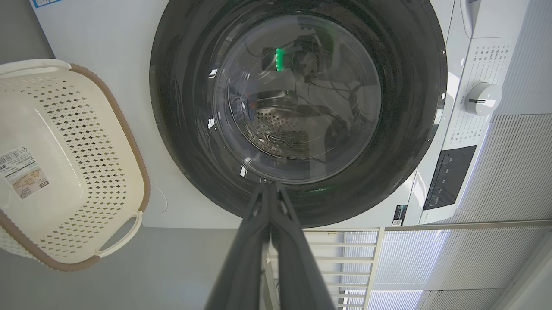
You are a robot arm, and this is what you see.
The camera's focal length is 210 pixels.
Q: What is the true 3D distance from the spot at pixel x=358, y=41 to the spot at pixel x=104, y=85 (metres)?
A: 0.418 metres
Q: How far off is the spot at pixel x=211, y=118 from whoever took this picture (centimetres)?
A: 37.2 centimetres
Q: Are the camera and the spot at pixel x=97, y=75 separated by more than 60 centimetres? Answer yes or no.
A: No
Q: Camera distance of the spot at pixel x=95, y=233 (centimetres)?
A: 35.5 centimetres
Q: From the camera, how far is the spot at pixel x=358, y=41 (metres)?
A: 0.303 metres
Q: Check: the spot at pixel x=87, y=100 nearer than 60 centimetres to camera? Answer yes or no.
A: Yes
